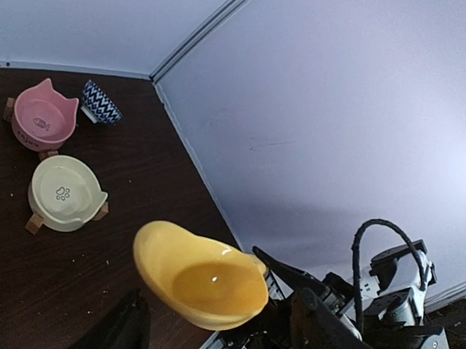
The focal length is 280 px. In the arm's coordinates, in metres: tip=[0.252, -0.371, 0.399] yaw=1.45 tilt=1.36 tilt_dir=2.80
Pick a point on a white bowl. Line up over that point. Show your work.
White bowl: at (67, 197)
Going straight down, the gripper lands at: (28, 337)
Offset right in the image: about -0.023 m, ignoring height (the point only appears right of the landing spot because of the viewpoint)
Offset up in the image: about 0.239 m
Image right, in the arm's axes = (cos(yaw), sin(yaw)) = (cos(1.45), sin(1.45)) = (0.121, 0.993)
Image up, in the arm's axes = (-sin(yaw), cos(yaw)) = (-0.993, 0.121)
Move = offset right * image right + offset up * image up = -0.023 * (0.121, 0.993) + 0.239 * (-0.993, 0.121) = (-0.240, 0.006) m
Target = tip + move = (0.252, -0.371) + (-0.240, 0.006) = (0.012, -0.365) m
Length of the move = sqrt((-0.240)^2 + 0.006^2) = 0.240 m
Lined up before moving (within 0.02 m)? 0.240 >= 0.02, so no
